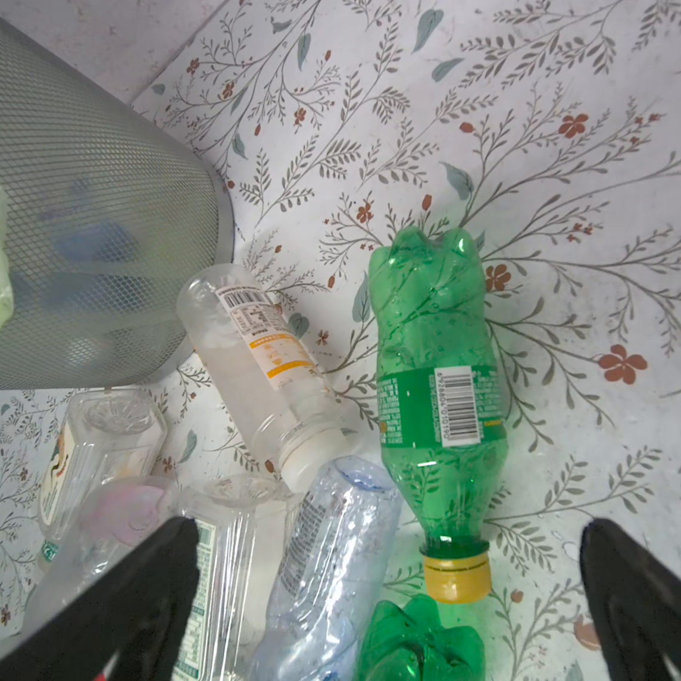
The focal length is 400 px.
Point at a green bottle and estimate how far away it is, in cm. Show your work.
Pixel: (436, 349)
Edges: (379, 420), (505, 410)
Size in the image = √((505 − 379)² + (420 − 410)²) = 126 px
Real size ≈ 5.8 cm
Distance from the camera = focal length × real size ÷ size in the image = 400 × 5.8 ÷ 126 = 18.4 cm
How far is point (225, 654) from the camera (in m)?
0.209
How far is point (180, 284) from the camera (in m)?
0.304
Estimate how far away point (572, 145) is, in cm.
22.4
